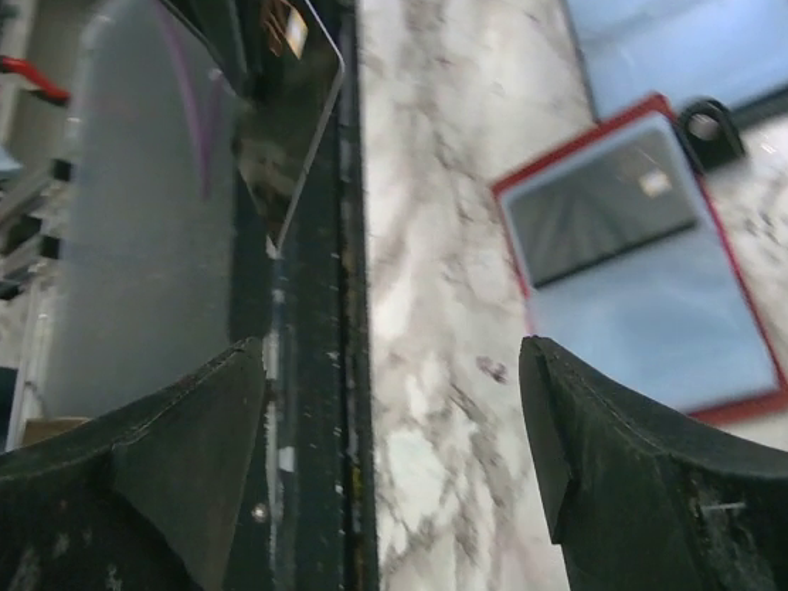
The red cover located at (771, 403) sits 17.2 centimeters from the gripper's fingertips.
